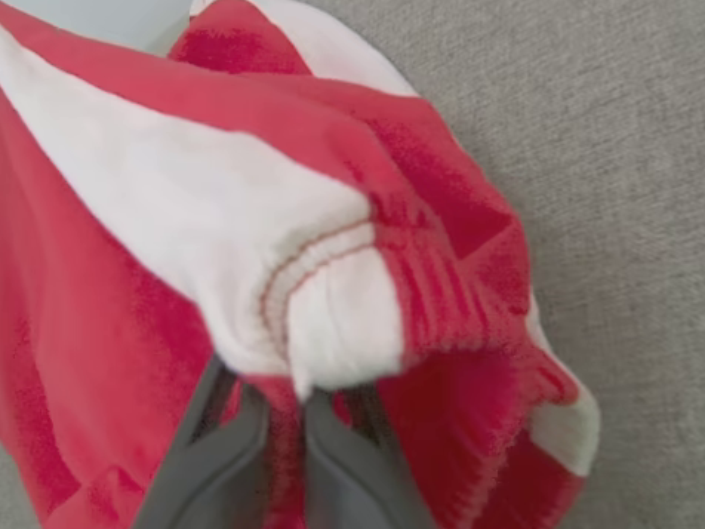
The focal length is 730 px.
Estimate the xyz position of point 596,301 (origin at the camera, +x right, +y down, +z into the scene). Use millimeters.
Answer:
(49, 8, 153)

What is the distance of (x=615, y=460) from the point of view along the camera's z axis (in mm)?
140

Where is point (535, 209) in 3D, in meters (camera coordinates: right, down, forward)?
(0.041, -0.012, 0.170)

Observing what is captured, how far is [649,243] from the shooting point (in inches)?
5.89

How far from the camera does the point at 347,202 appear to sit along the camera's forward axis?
99 mm

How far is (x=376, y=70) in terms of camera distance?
0.212 meters

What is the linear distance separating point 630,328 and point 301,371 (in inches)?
3.22

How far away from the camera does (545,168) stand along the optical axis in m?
0.172

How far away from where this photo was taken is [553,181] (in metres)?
0.169

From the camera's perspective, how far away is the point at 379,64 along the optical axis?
0.706 ft

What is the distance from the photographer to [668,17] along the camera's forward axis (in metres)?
0.166

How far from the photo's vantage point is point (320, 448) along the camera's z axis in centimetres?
8.2

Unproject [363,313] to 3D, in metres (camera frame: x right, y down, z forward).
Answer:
(0.001, 0.006, 0.092)

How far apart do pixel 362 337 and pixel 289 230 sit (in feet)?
0.057
